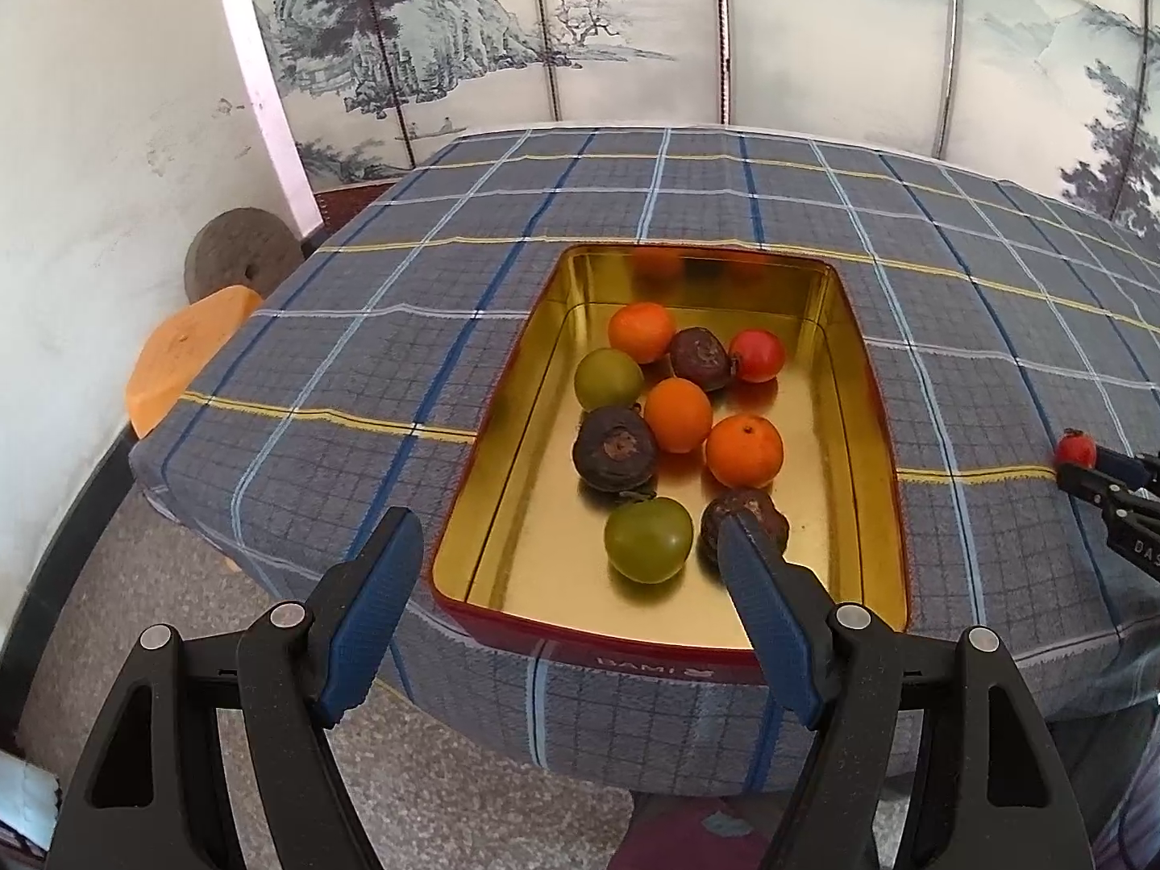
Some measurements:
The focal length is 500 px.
will need to grip the green fruit at (648, 537), how wide is it
No need to be exact. Tell me briefly. Roughly 35 mm.
